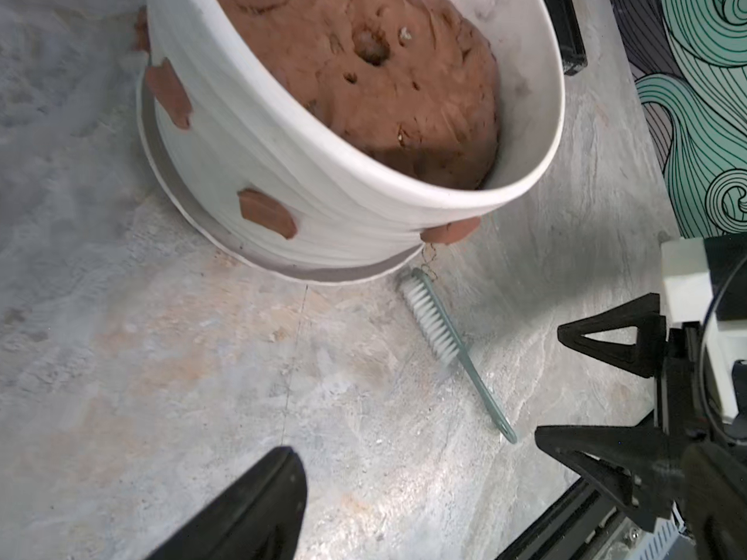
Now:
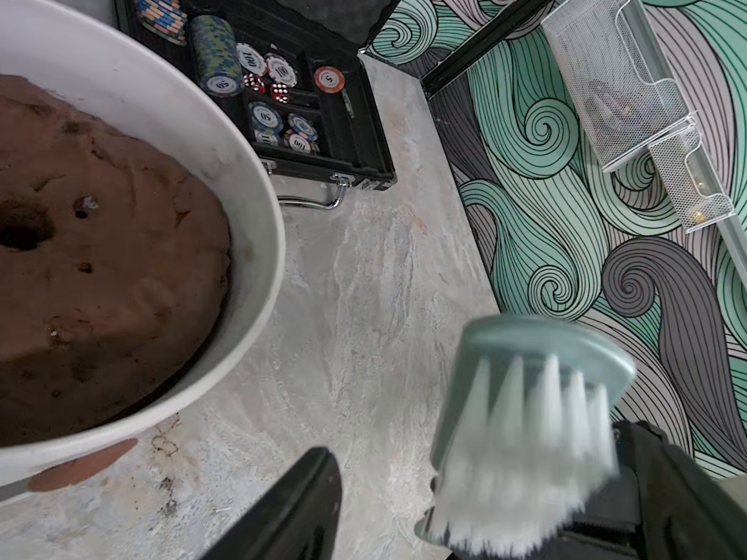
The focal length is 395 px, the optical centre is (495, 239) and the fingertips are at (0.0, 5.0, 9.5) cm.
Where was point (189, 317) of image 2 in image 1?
[481, 141]
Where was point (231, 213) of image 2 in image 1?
[501, 54]
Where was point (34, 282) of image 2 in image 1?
[389, 91]
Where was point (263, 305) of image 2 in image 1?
[556, 128]
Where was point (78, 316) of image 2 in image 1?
[414, 126]
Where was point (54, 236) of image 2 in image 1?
[391, 57]
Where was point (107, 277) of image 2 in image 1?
[427, 96]
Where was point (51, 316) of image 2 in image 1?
[400, 121]
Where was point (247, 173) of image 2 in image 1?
[526, 6]
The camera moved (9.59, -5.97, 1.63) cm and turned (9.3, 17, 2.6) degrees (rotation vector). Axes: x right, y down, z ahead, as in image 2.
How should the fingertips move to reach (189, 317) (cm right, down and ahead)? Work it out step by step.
Same point in image 1: (481, 141)
Lens distortion: small
Corrected for the turn = (481, 141) rotated by (-9.3, -17, -2.6) degrees = (357, 207)
Shift in x = 357 - 189 = 168 px
Pixels from centre = 357 - 495 = -138 px
Depth = (focal length × move right - pixels from centre × move ahead) / shift = (395 × 9.59 - (-138) × 1.63) / 168 = (3788.05 - (-224.94)) / 168 = 4012.99 / 168 = 23.9 cm
Right of the camera ≈ -18.5 cm
Down from the camera ≈ 4.4 cm
From the fingertips = (right, down, depth) - fingertips = (-18.5, 4.4, 23.9) - (0.0, 5.0, 9.5) = (-18.5, -0.6, 14.4) cm
Between the fingers? no
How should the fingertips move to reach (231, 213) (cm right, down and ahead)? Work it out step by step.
Same point in image 1: (501, 54)
Lens distortion: small
Corrected for the turn = (501, 54) rotated by (-9.3, -17, -2.6) degrees = (377, 124)
Shift in x = 377 - 231 = 146 px
Pixels from centre = 377 - 495 = -118 px
Depth = (focal length × move right - pixels from centre × move ahead) / shift = (395 × 9.59 - (-118) × 1.63) / 146 = (3788.05 - (-192.34)) / 146 = 3980.39 / 146 = 27.3 cm
Right of the camera = (x - centre x) × depth / focal length = (231 - 495) × 27.3 / 395 = -18.2 cm
Down from the camera = (y - centre y) × depth / focal length = (213 - 239) × 27.3 / 395 = -1.8 cm
From the fingertips = (right, down, depth) - fingertips = (-18.2, -1.8, 27.3) - (0.0, 5.0, 9.5) = (-18.2, -6.8, 17.8) cm
Between the fingers? no
